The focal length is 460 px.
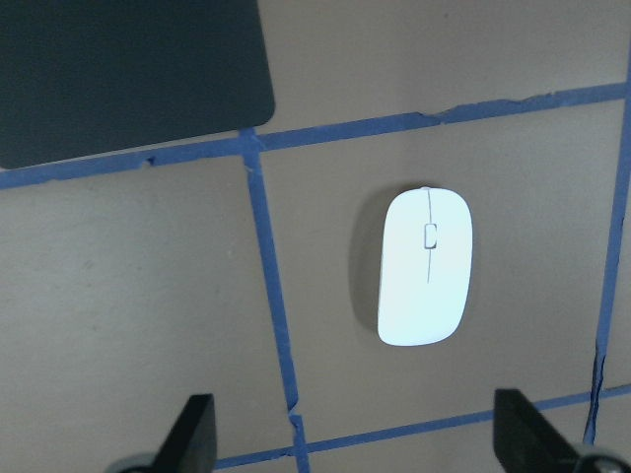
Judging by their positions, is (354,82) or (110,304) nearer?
(354,82)

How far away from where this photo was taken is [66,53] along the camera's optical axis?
241 mm

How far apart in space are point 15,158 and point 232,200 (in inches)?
4.84

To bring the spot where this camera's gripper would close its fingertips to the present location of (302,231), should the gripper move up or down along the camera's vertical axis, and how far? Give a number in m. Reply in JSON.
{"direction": "up", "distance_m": 0.061}

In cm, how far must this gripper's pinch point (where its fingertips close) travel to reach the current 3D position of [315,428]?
21.4

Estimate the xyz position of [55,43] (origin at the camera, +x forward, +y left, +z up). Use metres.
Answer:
(0.239, 0.137, 0.101)

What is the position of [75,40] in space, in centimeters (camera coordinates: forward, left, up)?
(24.0, 12.7, 10.3)

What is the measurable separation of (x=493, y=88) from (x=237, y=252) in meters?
0.186

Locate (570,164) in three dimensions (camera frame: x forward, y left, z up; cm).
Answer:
(29.4, -16.2, 4.7)

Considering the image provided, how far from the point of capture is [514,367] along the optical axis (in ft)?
1.150

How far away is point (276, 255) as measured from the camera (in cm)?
29.7

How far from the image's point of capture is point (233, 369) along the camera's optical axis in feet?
1.070

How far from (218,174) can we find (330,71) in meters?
0.089

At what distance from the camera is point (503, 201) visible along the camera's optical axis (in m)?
0.299

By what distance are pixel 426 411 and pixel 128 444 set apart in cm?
22.7

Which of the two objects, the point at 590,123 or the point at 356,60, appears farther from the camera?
the point at 590,123

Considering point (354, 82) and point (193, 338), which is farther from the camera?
point (193, 338)

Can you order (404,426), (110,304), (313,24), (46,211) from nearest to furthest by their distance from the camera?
(313,24) < (46,211) < (110,304) < (404,426)

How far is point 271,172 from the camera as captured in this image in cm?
27.7

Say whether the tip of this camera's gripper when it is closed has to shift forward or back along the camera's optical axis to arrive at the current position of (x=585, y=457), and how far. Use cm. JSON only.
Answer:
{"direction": "back", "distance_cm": 5.5}

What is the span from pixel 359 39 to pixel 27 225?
223 millimetres

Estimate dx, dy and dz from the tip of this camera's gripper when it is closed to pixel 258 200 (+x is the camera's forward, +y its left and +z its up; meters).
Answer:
(0.123, 0.048, 0.080)

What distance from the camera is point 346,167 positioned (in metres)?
0.280

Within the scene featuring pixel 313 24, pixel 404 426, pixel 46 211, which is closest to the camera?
pixel 313 24

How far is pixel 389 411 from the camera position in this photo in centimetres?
35.5

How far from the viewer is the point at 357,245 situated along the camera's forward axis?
0.985ft

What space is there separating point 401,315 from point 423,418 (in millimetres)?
115
